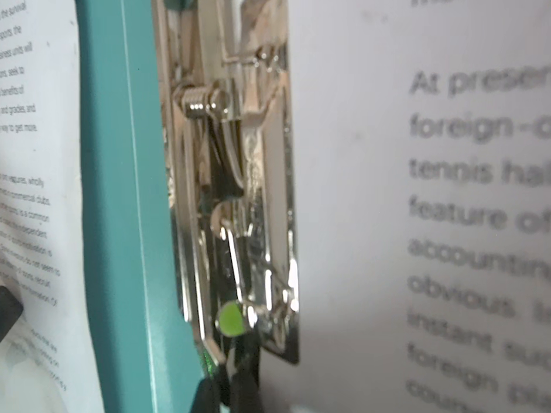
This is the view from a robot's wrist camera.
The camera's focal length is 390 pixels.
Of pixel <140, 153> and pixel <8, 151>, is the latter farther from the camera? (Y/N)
Y
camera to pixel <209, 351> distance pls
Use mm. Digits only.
91
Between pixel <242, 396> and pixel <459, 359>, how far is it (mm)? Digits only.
43
